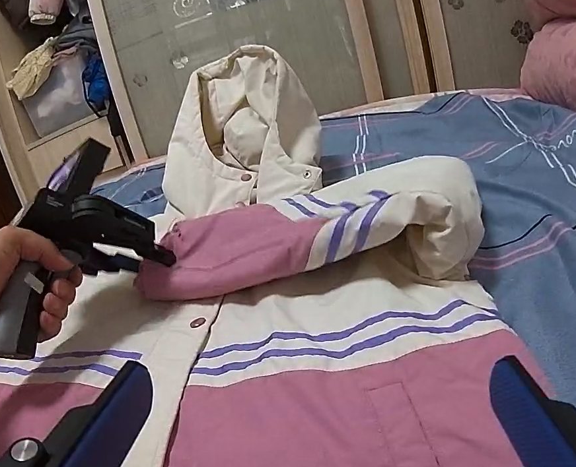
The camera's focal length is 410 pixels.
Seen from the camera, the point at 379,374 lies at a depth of 229 millimeters.
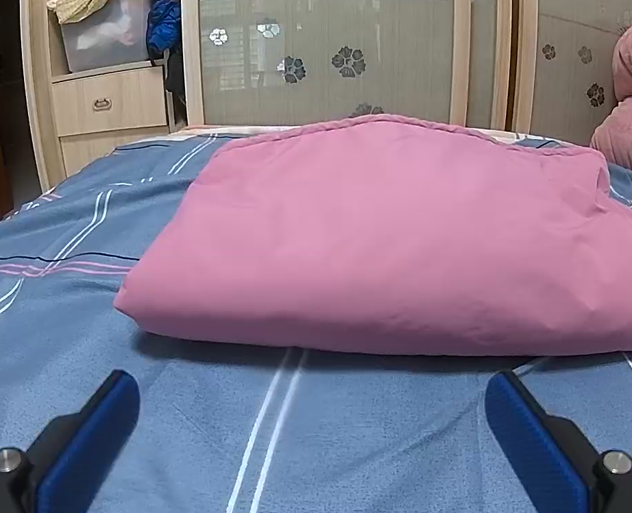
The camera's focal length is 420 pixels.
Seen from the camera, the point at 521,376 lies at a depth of 289 millimeters.
